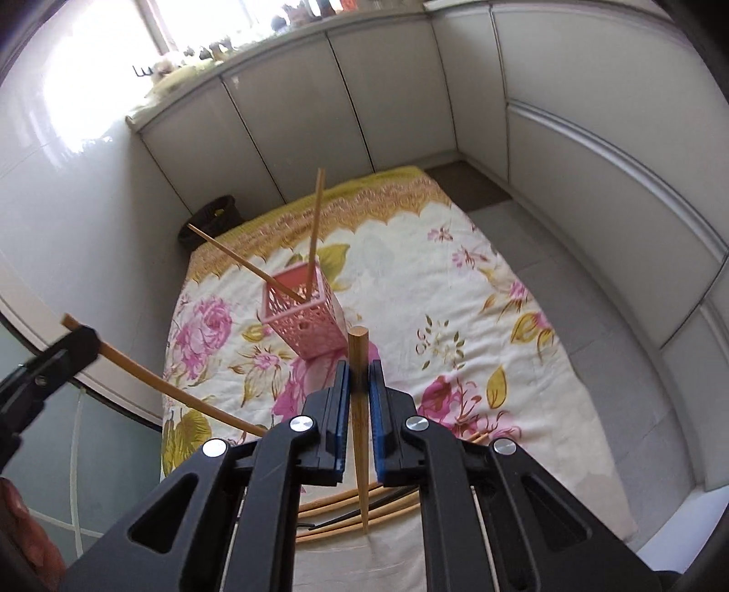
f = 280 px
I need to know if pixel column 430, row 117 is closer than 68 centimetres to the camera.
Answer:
no
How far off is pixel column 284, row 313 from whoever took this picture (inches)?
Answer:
11 inches
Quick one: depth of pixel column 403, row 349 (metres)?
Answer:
0.34 metres
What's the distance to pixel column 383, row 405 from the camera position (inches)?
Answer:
3 inches
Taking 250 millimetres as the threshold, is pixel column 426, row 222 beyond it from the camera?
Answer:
yes
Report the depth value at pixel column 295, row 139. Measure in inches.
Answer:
37 inches
